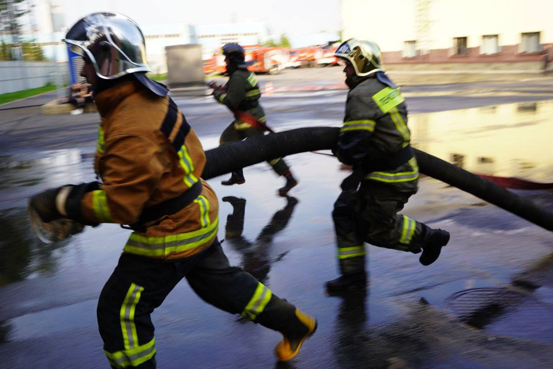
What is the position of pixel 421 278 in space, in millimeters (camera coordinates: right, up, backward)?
(1023, -667, -4416)

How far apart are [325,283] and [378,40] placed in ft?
113

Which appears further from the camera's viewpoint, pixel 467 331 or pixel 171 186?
pixel 467 331

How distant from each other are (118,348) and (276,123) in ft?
36.1

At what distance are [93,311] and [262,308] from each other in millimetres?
1593

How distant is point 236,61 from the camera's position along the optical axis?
720 cm

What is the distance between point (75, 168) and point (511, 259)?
274 inches

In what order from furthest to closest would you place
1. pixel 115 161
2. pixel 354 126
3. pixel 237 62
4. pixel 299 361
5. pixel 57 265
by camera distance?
pixel 237 62 → pixel 57 265 → pixel 354 126 → pixel 299 361 → pixel 115 161

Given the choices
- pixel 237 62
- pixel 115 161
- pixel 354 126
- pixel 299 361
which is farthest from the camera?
pixel 237 62

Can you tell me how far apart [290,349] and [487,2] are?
3117 centimetres

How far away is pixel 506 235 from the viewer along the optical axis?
5239 millimetres

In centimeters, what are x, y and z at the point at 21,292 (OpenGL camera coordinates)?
(-188, -79, -462)

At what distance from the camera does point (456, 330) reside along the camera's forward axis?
11.8 feet

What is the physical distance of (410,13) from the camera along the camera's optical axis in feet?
114

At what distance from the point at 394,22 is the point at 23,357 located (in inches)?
1380

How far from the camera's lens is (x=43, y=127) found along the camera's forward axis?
15804mm

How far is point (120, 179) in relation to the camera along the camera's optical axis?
2439mm

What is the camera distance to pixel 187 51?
27.9 meters

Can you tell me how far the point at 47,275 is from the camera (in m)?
4.96

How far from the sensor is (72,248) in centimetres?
567

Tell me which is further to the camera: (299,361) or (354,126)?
(354,126)

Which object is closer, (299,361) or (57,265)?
(299,361)

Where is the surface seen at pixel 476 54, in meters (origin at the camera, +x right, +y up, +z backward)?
(10.12, 6.56, -31.67)
